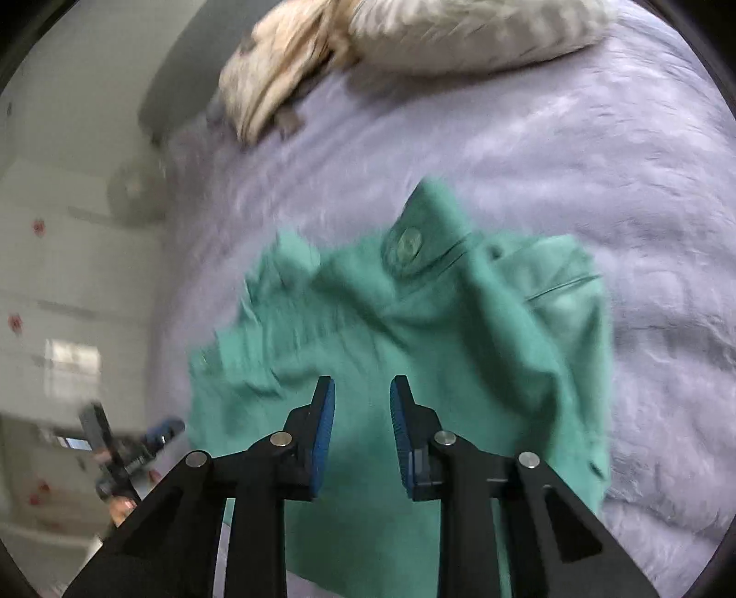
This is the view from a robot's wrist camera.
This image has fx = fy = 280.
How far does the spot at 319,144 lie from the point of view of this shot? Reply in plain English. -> The estimated depth of the spot at 319,144 from the camera is 326 millimetres.
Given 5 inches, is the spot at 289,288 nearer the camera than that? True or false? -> false
